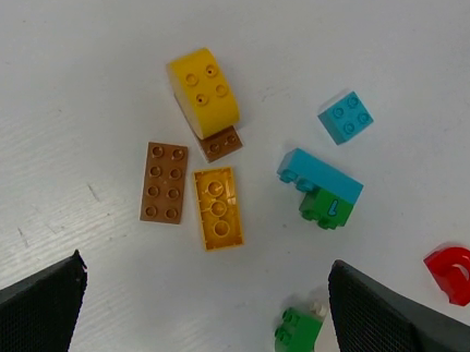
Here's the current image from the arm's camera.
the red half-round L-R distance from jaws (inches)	right 8.2
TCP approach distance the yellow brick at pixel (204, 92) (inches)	7.3
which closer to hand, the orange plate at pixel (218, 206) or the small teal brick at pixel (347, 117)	orange plate
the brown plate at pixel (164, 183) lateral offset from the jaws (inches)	left 1.6
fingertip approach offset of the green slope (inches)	2.3
